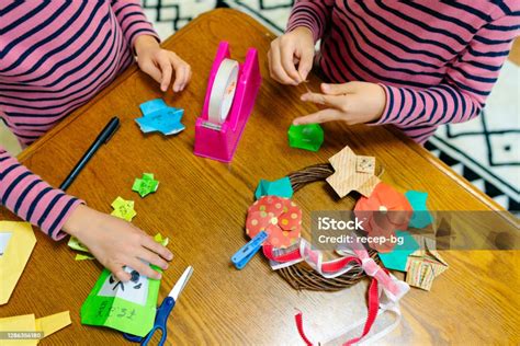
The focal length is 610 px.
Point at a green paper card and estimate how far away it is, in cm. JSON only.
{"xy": [122, 303], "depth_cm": 76.2}
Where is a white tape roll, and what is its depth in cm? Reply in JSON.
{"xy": [223, 91], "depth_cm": 80.1}
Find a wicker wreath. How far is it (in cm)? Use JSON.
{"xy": [304, 269], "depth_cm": 78.5}
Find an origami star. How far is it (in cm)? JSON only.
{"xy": [383, 214], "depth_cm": 81.6}
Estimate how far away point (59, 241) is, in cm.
81.3
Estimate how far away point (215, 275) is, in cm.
78.7
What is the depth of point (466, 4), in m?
0.816
